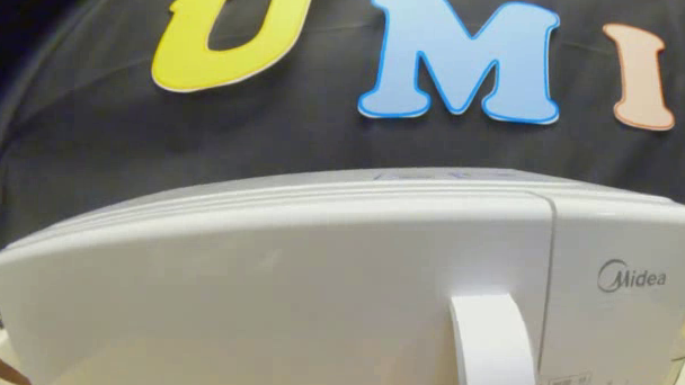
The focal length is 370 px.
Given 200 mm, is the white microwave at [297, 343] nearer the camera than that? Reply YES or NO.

YES

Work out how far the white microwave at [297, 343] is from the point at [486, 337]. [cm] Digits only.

6

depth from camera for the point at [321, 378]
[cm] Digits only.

11

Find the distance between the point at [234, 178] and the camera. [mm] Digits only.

616

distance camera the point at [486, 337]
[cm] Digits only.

8

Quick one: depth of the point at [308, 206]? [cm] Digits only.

11

